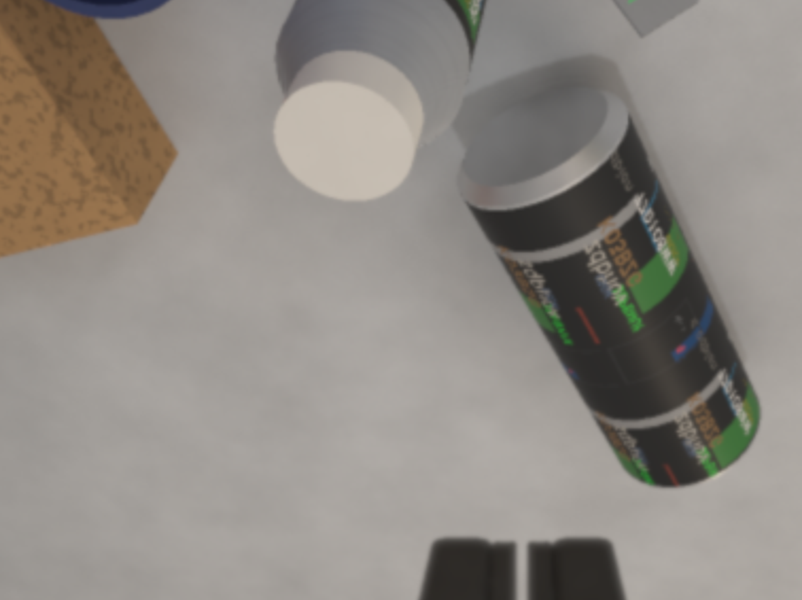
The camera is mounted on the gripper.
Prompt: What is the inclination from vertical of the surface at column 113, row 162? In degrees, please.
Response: 0

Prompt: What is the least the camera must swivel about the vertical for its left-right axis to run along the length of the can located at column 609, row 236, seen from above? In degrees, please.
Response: 61

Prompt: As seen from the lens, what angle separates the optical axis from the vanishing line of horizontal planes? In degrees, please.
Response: 47

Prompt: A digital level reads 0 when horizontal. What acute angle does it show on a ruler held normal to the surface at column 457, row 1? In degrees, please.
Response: 0

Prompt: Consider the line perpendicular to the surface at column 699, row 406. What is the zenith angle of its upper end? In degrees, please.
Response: 33

